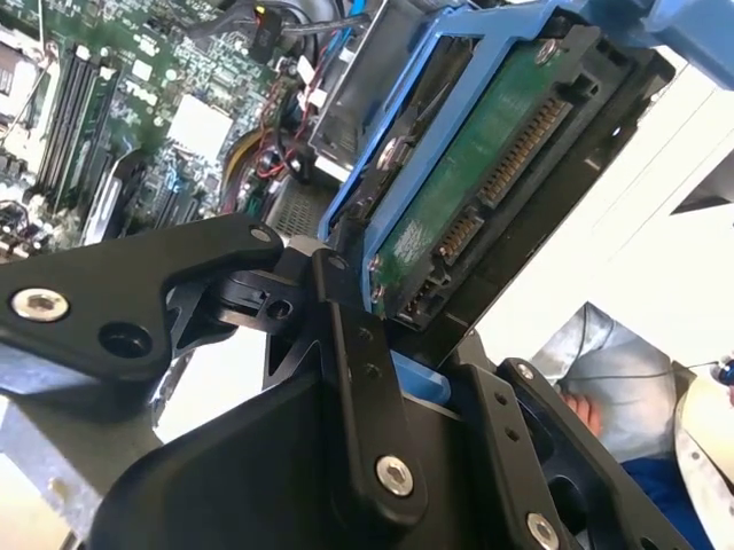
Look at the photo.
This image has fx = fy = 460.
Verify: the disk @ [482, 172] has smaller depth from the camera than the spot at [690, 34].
No.
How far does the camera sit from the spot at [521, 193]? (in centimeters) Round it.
10
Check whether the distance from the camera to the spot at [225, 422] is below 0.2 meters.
Yes.
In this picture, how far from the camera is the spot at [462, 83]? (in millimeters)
122
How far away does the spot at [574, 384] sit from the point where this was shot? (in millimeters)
902
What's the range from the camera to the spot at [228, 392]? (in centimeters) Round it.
37
